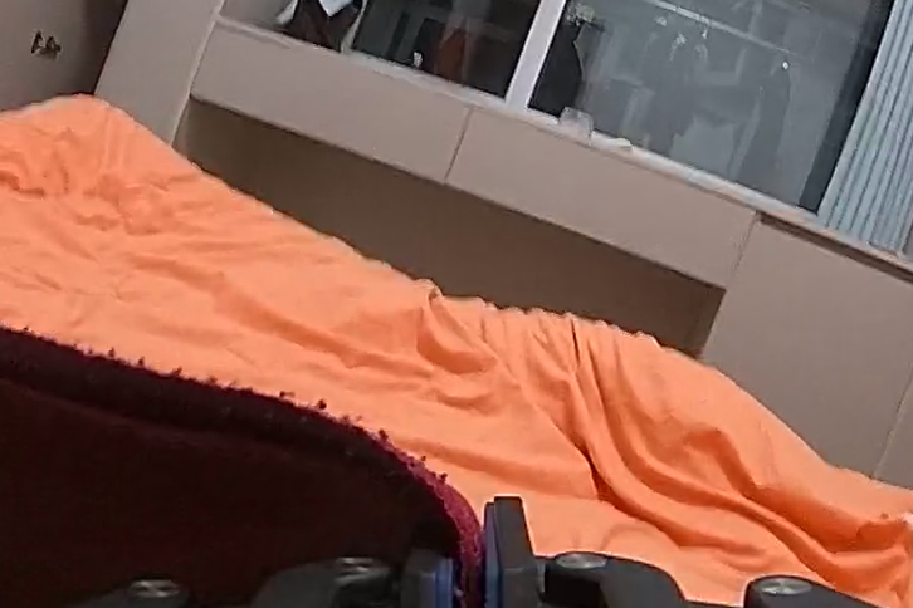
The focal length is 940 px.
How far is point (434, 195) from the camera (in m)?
2.269
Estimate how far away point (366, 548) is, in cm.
12.7
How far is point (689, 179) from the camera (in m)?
2.022
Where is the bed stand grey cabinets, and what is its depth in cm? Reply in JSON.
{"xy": [580, 179], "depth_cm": 207.0}
